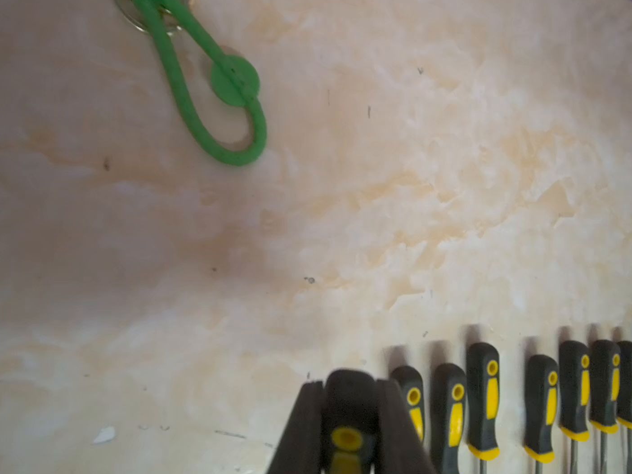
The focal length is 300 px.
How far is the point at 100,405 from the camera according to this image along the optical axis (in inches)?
5.26

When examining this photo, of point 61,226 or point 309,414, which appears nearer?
point 309,414

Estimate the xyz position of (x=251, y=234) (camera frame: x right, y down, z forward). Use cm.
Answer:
(-3.0, -0.1, 15.2)

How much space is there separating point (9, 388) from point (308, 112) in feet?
0.531

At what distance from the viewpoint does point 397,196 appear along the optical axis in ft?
0.576

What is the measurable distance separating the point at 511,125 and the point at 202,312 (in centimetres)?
23.0

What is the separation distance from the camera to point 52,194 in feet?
0.429

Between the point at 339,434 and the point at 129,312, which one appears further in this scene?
the point at 129,312

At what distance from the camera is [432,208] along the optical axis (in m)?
0.182

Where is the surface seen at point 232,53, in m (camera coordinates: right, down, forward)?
(-0.040, -0.085, 0.151)

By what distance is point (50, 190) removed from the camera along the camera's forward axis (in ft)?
0.429

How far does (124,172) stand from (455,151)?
0.183 m

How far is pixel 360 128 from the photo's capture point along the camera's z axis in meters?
0.170

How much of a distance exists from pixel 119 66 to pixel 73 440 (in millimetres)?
143

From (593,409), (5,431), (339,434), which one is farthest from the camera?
(593,409)

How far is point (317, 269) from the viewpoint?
16.0 centimetres

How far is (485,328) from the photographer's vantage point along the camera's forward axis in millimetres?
191

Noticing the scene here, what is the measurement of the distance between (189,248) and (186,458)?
0.085 metres

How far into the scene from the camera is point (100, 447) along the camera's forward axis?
0.133 meters

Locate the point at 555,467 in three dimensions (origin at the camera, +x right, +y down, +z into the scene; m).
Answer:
(0.170, 0.153, 0.203)

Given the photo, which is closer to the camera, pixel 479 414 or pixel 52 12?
pixel 52 12

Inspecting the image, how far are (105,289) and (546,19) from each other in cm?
34.0

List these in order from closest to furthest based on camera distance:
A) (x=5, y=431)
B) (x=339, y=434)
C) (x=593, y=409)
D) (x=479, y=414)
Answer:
(x=339, y=434) < (x=5, y=431) < (x=479, y=414) < (x=593, y=409)
